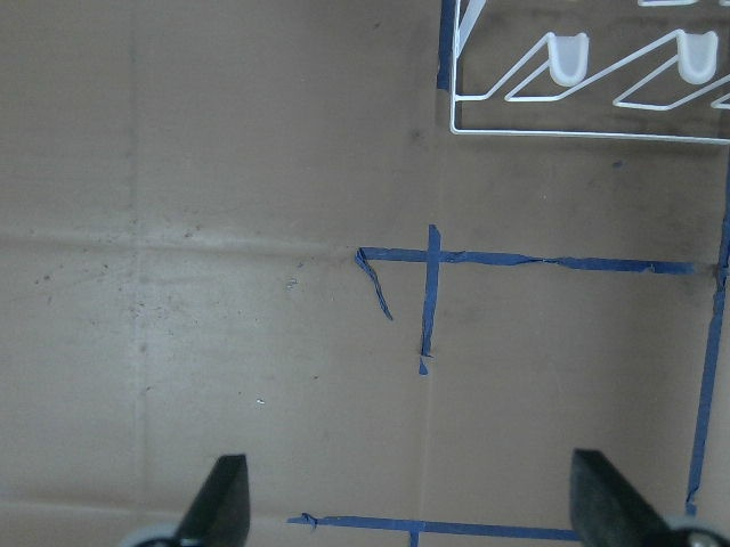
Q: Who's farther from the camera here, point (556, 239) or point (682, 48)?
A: point (556, 239)
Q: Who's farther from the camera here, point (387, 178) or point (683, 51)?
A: point (387, 178)
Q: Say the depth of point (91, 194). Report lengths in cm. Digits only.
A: 44.5
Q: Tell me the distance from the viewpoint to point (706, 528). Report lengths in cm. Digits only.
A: 46.2
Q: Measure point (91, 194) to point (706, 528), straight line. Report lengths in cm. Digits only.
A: 60.4
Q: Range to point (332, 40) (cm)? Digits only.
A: 42.4
